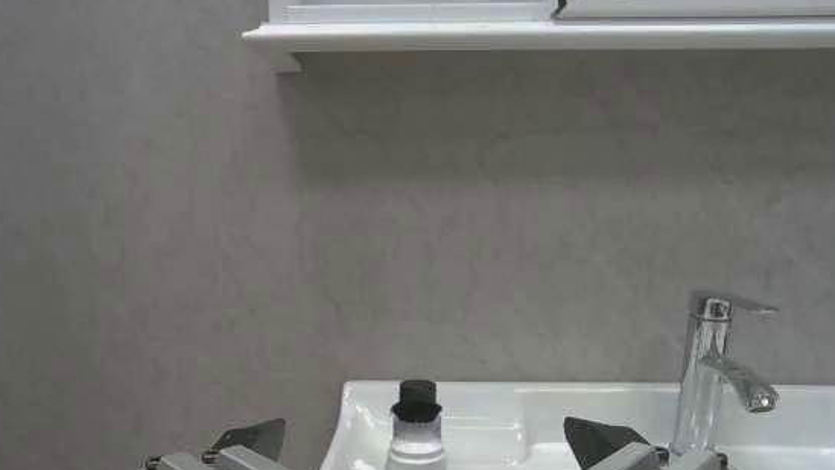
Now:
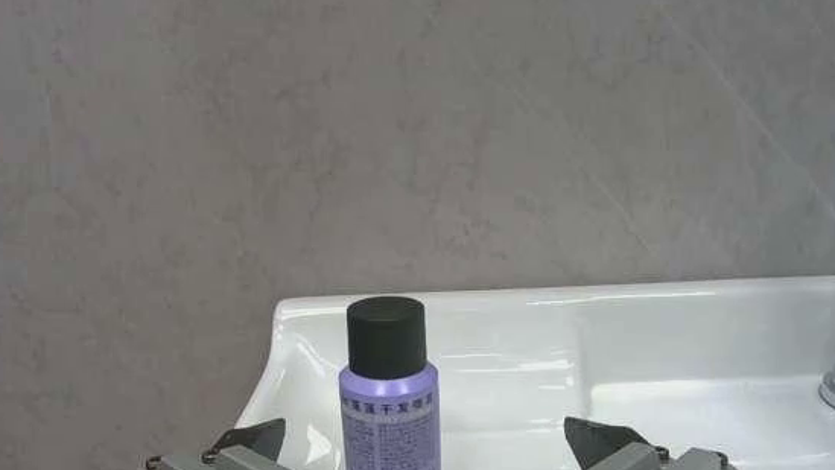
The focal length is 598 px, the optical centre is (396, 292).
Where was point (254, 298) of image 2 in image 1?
[330, 379]
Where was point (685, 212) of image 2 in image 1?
[589, 341]
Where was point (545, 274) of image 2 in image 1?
[507, 374]
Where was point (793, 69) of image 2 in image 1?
[646, 265]
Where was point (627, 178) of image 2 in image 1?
[555, 320]
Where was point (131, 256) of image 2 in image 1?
[257, 350]
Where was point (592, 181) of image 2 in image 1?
[534, 321]
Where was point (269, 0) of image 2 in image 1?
[356, 213]
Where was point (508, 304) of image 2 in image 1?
[484, 391]
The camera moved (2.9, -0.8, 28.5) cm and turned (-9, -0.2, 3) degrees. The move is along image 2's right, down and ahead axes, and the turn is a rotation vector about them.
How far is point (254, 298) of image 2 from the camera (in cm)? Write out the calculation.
Same point in image 1: (330, 379)
Lens distortion: small
Corrected for the turn = (330, 379) rotated by (9, 0.2, -3) degrees = (335, 288)
Shift in x = 335 − 254 = 81 px
Pixels from centre = 335 − 396 = -61 px
Depth = (focal length × move right − pixels from centre × move ahead) / shift = (598 × 2.9 − (-61) × 28.5) / 81 = (1734.2 − (-1738.5)) / 81 = 3472.7 / 81 = 42.9 cm
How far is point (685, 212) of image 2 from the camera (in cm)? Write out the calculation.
Same point in image 1: (589, 341)
Lens distortion: small
Corrected for the turn = (589, 341) rotated by (9, 0.2, -3) degrees = (591, 237)
Shift in x = 591 − 685 = -94 px
Pixels from centre = 591 − 396 = 195 px
Depth = (focal length × move right − pixels from centre × move ahead) / shift = (598 × 2.9 − 195 × 28.5) / (-94) = (1734.2 − 5557.5) / (-94) = -3823.3 / (-94) = 40.7 cm
